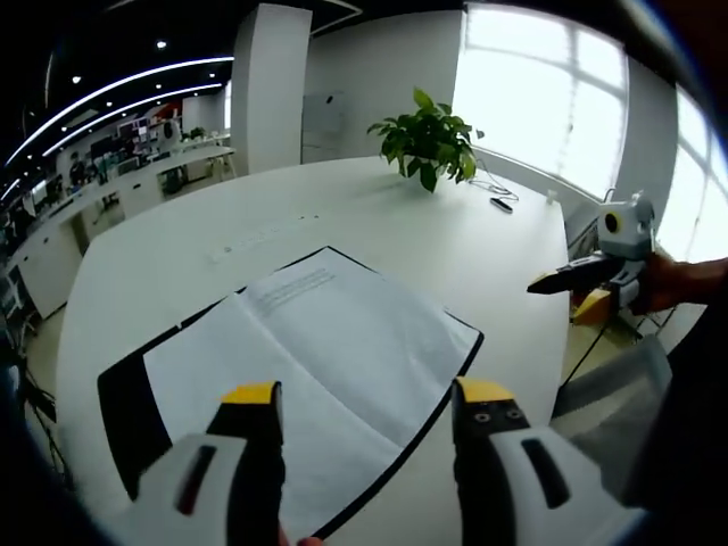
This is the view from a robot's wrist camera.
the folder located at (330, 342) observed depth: 0.272 m.
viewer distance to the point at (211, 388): 0.202 m.
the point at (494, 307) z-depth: 0.358 m.
